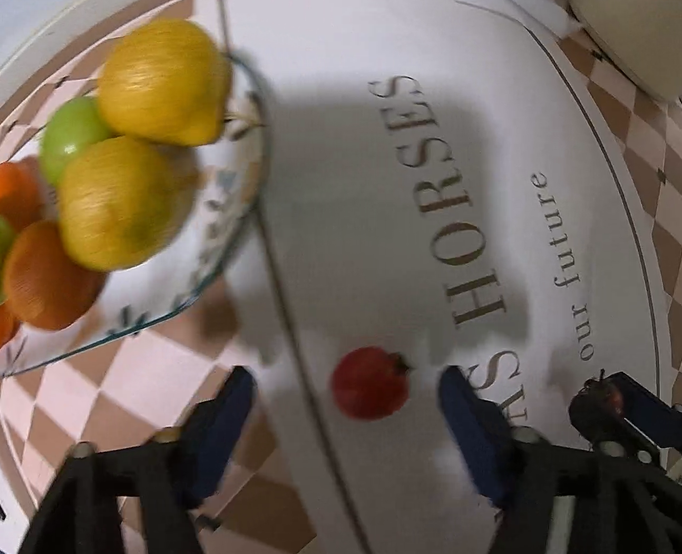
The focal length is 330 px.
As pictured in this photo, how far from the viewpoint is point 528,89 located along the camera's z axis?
0.158m

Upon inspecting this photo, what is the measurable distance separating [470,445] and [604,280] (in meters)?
0.143

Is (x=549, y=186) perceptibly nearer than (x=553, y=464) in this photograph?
No

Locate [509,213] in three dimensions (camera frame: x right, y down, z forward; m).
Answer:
(0.087, -0.033, 0.149)

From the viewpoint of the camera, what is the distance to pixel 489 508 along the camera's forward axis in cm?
13.1

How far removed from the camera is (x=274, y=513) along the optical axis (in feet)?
0.438

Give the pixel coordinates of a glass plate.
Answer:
[232,220]

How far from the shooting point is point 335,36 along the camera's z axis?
162 mm

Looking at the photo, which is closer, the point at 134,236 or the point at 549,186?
the point at 134,236

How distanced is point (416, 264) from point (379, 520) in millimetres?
134

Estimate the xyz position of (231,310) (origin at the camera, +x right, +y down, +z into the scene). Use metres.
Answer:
(-0.051, 0.016, 0.145)

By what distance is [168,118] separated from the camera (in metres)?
0.106

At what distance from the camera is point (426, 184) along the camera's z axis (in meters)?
0.150

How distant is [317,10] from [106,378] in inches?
10.55

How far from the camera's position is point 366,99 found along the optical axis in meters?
0.156

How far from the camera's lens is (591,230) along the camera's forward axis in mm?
148

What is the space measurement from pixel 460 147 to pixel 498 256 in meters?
0.061
